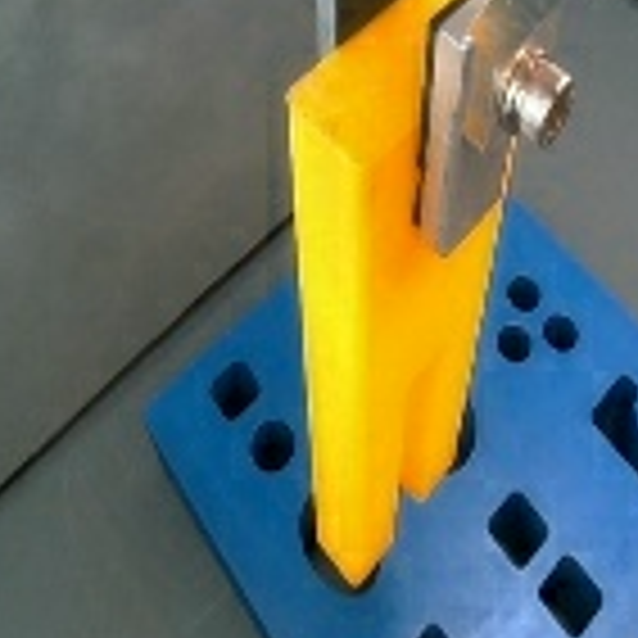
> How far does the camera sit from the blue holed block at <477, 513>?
Maybe 33.8 centimetres.
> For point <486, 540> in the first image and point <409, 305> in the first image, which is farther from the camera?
The more distant is point <486, 540> in the first image.
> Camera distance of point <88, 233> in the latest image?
41.8 centimetres, roughly.
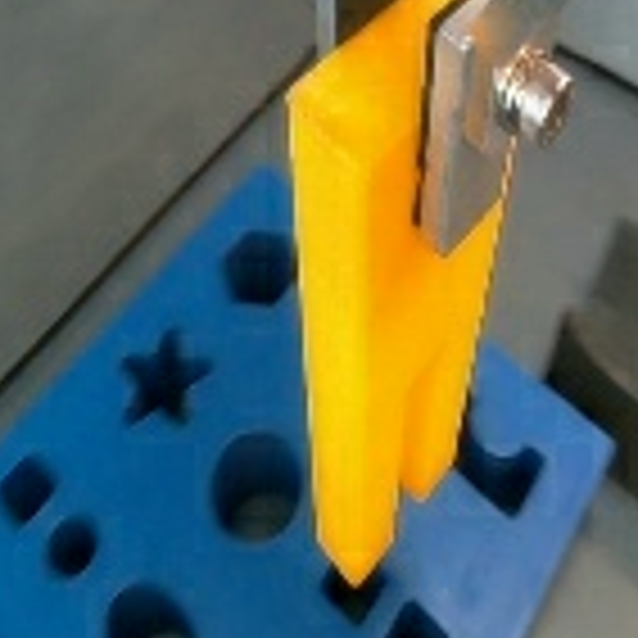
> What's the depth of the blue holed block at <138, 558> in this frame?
31.3 centimetres.
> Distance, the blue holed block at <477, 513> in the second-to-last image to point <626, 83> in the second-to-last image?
About 32.3 centimetres.
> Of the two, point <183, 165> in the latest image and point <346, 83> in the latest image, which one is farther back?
I'd go with point <183, 165> in the latest image.
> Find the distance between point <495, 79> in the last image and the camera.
The depth is 11.4 centimetres.
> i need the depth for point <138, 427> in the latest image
I'd say 34.3 centimetres.
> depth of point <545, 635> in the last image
Roughly 33.9 centimetres from the viewpoint.
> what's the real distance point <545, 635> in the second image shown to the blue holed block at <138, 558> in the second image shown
Approximately 19.3 centimetres.
